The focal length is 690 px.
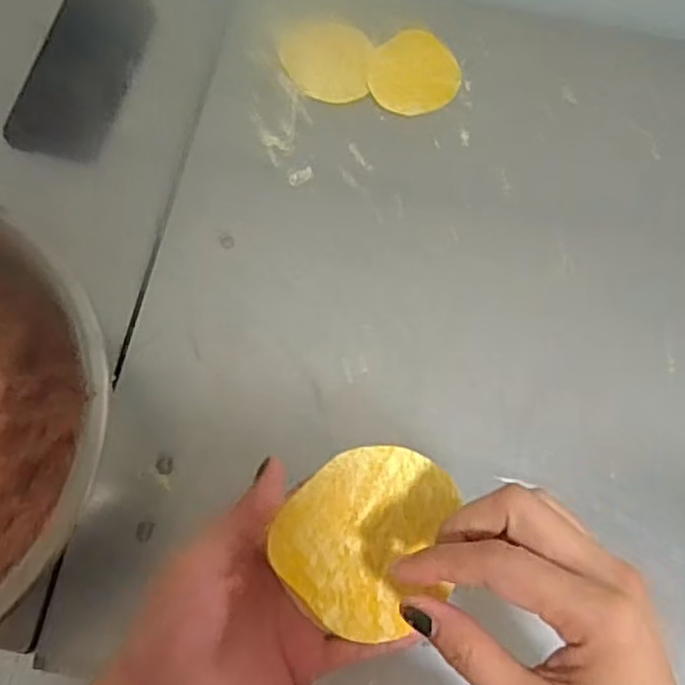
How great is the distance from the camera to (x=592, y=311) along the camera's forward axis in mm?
535

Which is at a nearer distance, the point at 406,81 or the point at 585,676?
the point at 585,676

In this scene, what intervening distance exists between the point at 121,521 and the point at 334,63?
412 millimetres

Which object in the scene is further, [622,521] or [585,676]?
[622,521]

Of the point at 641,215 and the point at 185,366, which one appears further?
the point at 641,215

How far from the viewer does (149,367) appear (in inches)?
19.68

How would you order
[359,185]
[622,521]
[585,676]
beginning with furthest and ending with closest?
[359,185] → [622,521] → [585,676]

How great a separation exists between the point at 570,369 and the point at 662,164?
0.21 m

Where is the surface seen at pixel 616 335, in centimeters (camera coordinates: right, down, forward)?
(21.0, -0.5, 53.1)

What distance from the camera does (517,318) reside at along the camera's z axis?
52.7cm

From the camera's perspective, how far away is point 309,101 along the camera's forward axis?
586 millimetres

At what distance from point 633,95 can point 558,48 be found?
0.257 ft

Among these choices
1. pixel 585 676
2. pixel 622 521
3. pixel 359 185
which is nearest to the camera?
pixel 585 676

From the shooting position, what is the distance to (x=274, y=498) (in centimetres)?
30.0

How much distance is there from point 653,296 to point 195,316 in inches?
14.03

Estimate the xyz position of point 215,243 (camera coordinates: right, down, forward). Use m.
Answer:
(-0.099, -0.077, 0.535)

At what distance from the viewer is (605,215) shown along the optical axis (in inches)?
22.37

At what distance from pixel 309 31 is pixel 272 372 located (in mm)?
316

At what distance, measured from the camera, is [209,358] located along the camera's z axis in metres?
0.51

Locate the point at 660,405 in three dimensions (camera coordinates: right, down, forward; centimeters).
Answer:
(23.5, 4.7, 51.0)

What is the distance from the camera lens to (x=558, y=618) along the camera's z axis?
0.23 metres

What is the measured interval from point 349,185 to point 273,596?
35.1cm

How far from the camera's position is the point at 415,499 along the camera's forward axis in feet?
1.04
